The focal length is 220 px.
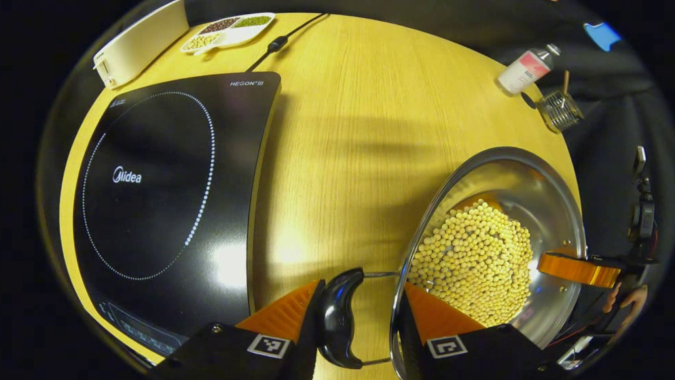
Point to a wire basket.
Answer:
[558, 113]

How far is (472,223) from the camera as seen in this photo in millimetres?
173

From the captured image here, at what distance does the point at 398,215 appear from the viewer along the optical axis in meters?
0.201

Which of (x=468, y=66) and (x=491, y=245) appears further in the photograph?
(x=468, y=66)

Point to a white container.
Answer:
[138,44]

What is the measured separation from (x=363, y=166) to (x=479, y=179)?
110 mm

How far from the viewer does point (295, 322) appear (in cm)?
8.7

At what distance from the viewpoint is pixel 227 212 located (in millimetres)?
142

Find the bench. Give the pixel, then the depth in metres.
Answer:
(360,143), 0.218 metres

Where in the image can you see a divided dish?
(227, 30)

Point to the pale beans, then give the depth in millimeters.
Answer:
[476,259], 161 millimeters

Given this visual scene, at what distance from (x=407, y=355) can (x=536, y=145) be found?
0.415m

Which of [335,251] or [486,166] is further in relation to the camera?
[335,251]

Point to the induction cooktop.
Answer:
(163, 198)

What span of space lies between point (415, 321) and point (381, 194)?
14.1 centimetres

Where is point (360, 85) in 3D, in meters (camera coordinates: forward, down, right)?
(0.242, -0.149, 0.025)

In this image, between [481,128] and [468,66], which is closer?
[481,128]

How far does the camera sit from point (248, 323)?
7.9cm

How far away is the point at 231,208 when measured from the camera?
0.470 ft

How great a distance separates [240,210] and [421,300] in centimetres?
13.5

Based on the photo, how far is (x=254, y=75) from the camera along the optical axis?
0.579ft

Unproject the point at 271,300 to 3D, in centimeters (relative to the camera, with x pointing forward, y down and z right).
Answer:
(16.6, 11.1, -6.2)

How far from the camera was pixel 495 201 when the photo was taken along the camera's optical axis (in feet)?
0.575
